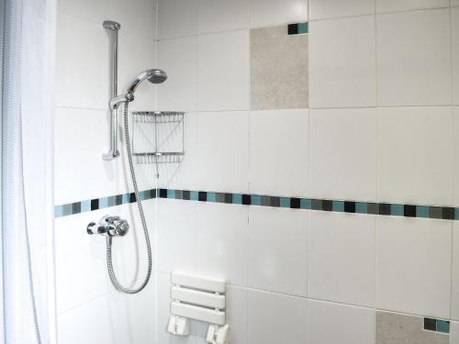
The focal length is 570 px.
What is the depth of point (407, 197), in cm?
243.1
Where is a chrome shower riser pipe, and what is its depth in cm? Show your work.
Pixel: (113, 88)
Endpoints: (113, 22), (113, 158)
Span in pixels = 158 - 22 = 136 px
Physical span ≈ 61.2 cm
Distance = focal length × physical span / span in pixels = 570 × 61.2 / 136 = 256.5 cm
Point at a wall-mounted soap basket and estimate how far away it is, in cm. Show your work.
Pixel: (158, 137)
Endpoints: (152, 111), (157, 174)
Span in pixels = √((157 - 152)² + (174 - 111)²) = 63 px
Physical span ≈ 32.2 cm
Distance = focal length × physical span / span in pixels = 570 × 32.2 / 63 = 291.3 cm
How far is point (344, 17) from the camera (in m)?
2.51
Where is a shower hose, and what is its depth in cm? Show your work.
Pixel: (141, 217)
Endpoints: (127, 102), (128, 293)
Span in pixels = √((128 - 127)² + (293 - 102)²) = 191 px
Physical span ≈ 87.5 cm
Distance = focal length × physical span / span in pixels = 570 × 87.5 / 191 = 261.1 cm
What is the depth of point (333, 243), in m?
2.55
